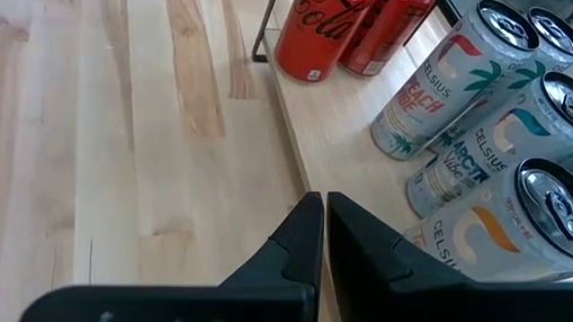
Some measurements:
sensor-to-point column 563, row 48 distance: 0.274 meters
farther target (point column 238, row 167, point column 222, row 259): point column 238, row 167
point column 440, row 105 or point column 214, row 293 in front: point column 214, row 293
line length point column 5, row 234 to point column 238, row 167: 0.187 meters
